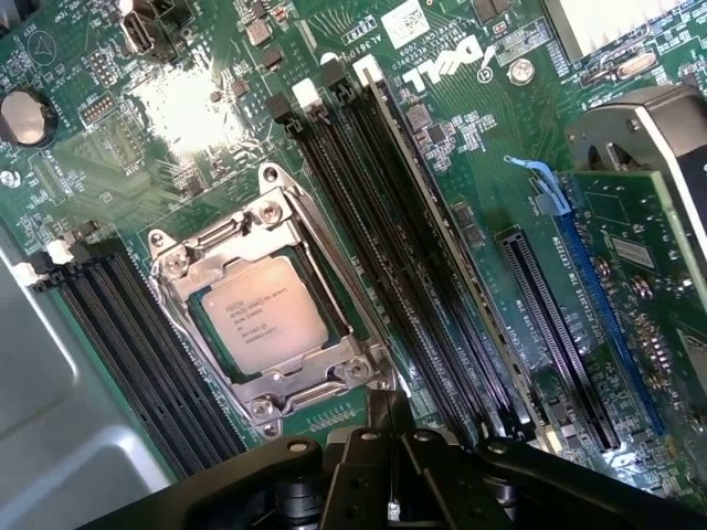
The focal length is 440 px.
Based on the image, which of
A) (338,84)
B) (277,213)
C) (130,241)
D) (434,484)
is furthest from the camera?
(130,241)

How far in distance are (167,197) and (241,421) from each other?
0.336ft

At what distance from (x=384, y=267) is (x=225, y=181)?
0.231 ft

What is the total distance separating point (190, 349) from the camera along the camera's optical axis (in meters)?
0.19

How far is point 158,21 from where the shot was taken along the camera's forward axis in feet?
0.51

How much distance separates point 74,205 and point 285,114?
0.355 ft

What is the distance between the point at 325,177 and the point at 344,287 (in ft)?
0.14

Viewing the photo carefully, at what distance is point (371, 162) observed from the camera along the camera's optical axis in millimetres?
154

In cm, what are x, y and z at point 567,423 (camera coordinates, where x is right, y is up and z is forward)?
(8.4, -6.0, 16.9)

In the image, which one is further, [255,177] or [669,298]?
[255,177]

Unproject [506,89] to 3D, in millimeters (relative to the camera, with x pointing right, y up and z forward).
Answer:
(52, 61, 146)

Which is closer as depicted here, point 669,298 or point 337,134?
point 669,298

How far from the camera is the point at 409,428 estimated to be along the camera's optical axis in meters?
0.12

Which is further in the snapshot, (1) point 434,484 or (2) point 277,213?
(2) point 277,213

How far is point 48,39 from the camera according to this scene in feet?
0.55

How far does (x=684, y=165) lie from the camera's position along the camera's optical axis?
0.265ft

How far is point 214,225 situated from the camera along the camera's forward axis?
0.17 meters

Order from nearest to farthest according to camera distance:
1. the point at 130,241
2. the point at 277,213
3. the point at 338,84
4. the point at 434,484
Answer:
the point at 434,484
the point at 338,84
the point at 277,213
the point at 130,241

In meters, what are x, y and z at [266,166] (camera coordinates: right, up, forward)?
(-0.033, 0.039, 0.164)

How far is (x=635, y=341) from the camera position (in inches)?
5.41

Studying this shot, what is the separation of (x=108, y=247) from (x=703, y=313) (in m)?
0.19

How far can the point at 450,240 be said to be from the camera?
0.13m

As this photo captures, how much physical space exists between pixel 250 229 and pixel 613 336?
13.8 cm
